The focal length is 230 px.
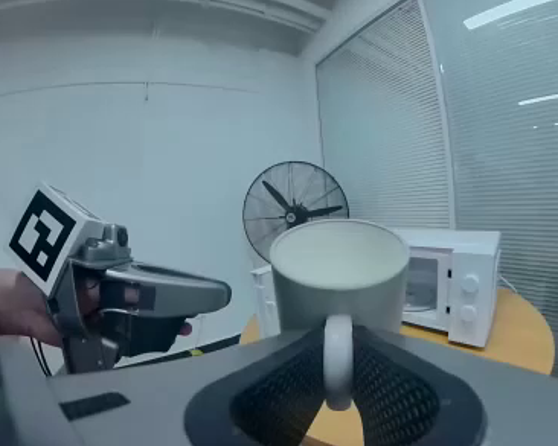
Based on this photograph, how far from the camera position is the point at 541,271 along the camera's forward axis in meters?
0.54

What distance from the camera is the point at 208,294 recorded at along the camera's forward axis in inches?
7.87

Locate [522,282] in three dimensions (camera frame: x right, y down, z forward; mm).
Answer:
(1017, 279, 625)

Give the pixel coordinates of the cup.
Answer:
[339,277]

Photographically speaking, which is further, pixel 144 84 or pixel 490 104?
pixel 144 84

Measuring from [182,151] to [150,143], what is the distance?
241 mm

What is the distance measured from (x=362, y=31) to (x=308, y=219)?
1.44 meters

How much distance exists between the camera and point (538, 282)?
0.56m

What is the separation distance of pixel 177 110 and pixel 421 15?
5.810 ft

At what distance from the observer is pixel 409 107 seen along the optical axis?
1063 millimetres

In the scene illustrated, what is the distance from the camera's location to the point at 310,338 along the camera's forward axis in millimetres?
98

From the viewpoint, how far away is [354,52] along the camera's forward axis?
1.37 metres

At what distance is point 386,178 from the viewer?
1.28 meters

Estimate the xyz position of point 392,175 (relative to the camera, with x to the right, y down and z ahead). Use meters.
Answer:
(0.667, -0.286, 1.238)

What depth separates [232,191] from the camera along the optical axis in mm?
1833

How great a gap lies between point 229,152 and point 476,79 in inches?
66.96

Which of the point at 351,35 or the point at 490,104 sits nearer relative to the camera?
the point at 490,104

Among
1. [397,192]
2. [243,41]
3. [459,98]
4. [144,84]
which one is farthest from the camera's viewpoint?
[243,41]
